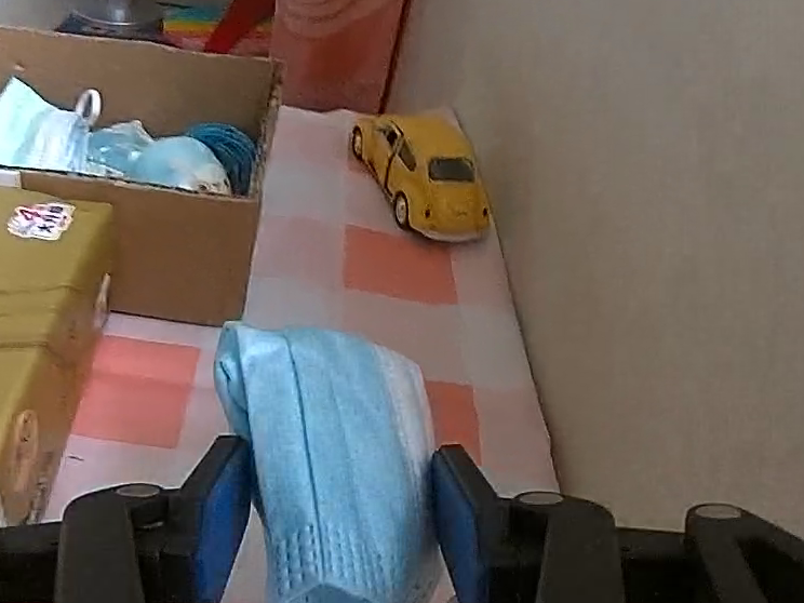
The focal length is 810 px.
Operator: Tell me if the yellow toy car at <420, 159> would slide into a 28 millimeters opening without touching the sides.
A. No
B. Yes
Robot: A
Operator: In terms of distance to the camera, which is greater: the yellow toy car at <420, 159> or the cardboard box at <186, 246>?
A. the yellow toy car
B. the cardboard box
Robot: A
